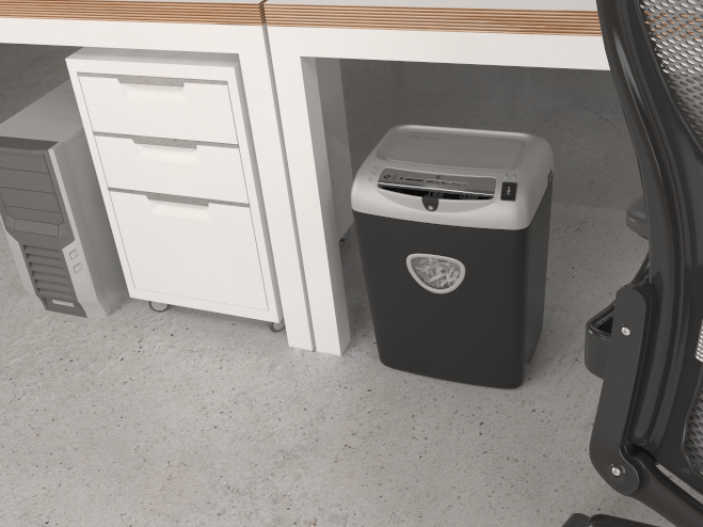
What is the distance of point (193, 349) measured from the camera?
209 centimetres

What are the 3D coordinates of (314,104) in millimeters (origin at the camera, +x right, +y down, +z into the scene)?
(-69, -294, 1729)

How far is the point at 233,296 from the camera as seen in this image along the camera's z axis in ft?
6.71

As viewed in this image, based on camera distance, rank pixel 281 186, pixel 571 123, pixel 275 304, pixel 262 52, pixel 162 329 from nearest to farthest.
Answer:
pixel 262 52, pixel 281 186, pixel 275 304, pixel 162 329, pixel 571 123

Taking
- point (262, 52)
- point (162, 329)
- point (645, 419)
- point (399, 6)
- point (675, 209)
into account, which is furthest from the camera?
point (162, 329)

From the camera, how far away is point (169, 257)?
2057 millimetres

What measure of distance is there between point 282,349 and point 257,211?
34cm

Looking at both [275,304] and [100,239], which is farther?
[100,239]

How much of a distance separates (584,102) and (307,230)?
142cm

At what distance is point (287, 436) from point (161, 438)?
252 millimetres

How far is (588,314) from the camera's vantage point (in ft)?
6.75

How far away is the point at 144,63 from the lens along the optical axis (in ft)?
5.87

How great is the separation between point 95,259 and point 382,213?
780mm

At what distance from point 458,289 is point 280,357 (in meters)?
0.47

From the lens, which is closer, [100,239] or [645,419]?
[645,419]

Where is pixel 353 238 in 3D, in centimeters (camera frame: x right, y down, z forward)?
(1, -6, 241)

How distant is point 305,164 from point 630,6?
944 mm

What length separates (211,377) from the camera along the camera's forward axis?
200 centimetres

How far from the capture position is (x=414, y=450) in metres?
1.77

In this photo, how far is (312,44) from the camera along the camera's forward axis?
1.63m

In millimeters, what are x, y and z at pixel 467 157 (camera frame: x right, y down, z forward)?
(213, -195, 1735)

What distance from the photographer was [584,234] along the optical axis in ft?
7.62

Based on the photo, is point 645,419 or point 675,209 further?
point 645,419
